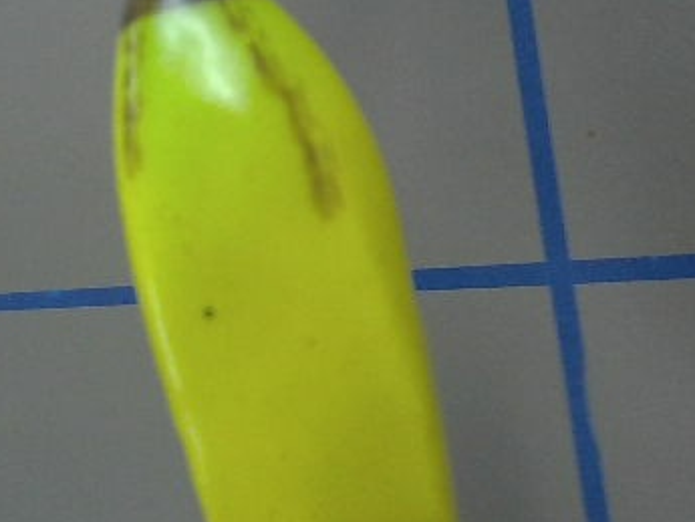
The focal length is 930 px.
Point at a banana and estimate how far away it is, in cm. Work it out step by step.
Position in the image: (254, 188)
Edge pixels: (148, 326), (408, 271)
Span in the image = √((408 - 148)² + (326 - 271)²) = 266 px
Physical span ≈ 3.4 cm
Distance from the camera = focal length × physical span / span in the image = 930 × 3.4 / 266 = 11.9 cm
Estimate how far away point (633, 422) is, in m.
0.385
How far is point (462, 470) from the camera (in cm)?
42.1
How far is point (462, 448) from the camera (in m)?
0.418
